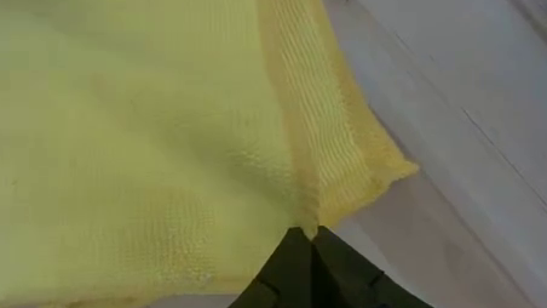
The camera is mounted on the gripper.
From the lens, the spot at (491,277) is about 15.9 cm away.
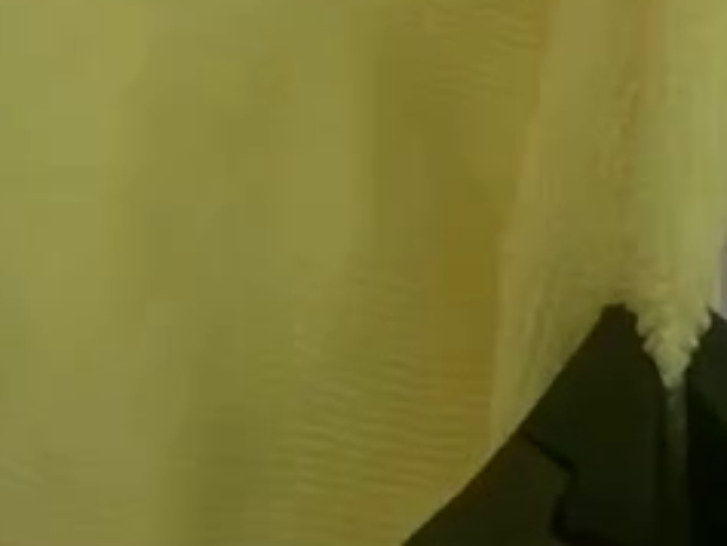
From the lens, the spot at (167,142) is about 14.4 cm away.
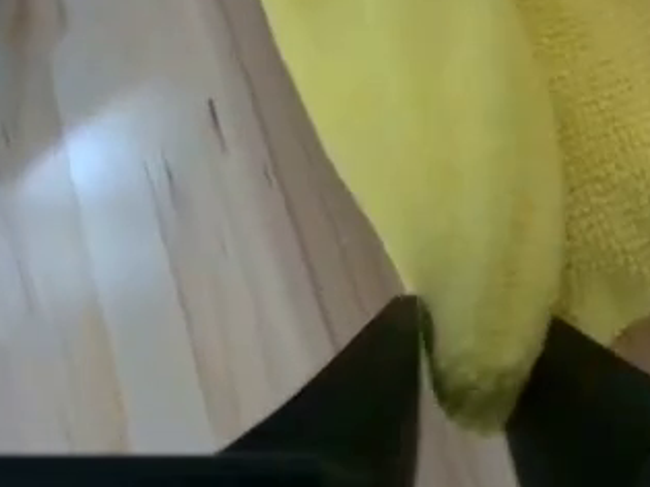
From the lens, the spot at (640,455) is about 5.6 cm away.
